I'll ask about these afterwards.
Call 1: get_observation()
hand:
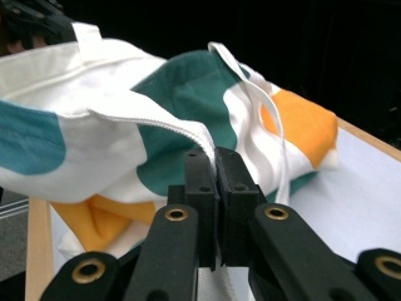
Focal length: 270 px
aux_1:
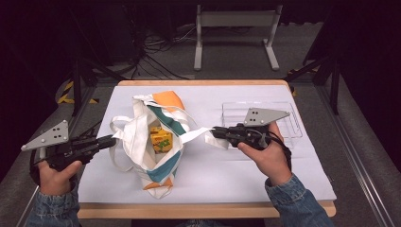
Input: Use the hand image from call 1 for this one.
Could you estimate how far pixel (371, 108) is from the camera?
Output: 147.6 centimeters.
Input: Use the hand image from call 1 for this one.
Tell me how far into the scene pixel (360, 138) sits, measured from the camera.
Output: 49.4 centimeters.
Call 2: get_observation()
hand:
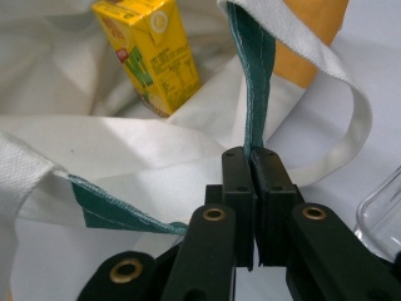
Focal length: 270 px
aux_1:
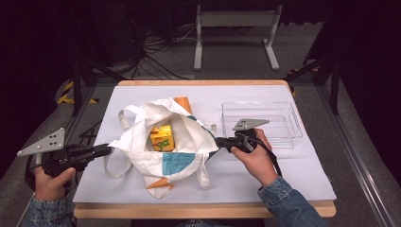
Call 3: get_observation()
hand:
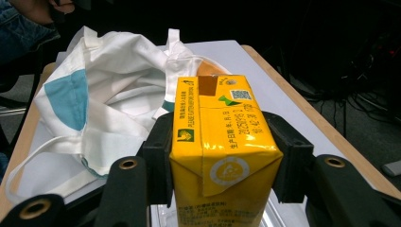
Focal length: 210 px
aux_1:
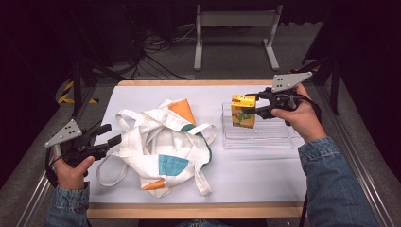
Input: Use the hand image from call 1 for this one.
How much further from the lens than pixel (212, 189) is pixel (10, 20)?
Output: 19.0 centimeters.
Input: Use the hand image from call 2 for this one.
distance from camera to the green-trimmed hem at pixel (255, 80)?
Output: 10.7 centimeters.
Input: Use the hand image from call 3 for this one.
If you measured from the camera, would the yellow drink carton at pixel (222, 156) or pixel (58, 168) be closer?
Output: The yellow drink carton at pixel (222, 156).
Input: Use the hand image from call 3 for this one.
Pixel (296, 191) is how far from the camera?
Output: 7.4 centimeters.
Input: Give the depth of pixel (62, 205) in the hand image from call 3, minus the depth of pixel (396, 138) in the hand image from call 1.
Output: -153.5 centimeters.
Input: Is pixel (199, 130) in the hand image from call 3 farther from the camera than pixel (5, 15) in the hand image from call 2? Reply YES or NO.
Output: NO.
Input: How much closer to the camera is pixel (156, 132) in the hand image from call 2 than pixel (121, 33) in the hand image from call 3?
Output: 16.5 centimeters.
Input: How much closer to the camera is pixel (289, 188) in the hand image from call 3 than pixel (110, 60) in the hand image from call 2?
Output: 22.1 centimeters.
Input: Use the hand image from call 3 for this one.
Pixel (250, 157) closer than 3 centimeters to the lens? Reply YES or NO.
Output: NO.
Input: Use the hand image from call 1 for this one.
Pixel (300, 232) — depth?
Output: 6.3 centimeters.
